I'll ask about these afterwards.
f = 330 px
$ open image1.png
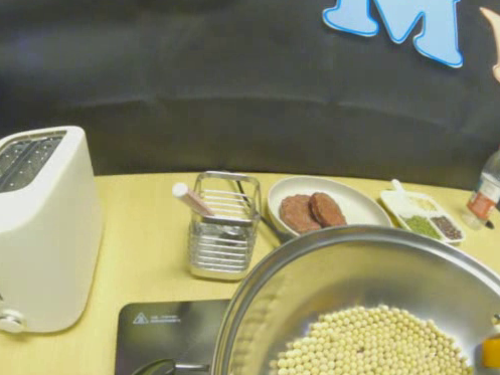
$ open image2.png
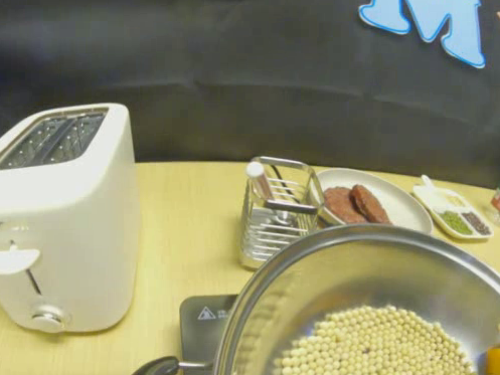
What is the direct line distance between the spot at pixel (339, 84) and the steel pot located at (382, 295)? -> 39.4cm.
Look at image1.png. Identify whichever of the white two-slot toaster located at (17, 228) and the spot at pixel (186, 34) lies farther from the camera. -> The spot at pixel (186, 34).
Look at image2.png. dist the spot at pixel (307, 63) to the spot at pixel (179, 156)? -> 27.8cm.
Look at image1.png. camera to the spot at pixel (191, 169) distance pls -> 55.2cm.
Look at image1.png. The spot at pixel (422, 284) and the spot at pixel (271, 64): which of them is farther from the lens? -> The spot at pixel (271, 64).
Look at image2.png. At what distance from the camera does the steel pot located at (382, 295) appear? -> 24.2cm.
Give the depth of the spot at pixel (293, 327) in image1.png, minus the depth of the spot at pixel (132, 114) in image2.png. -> -25.9cm.
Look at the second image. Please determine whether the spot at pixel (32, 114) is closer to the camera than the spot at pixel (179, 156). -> Yes.
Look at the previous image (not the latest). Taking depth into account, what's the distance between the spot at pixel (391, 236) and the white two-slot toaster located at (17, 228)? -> 28.5cm.
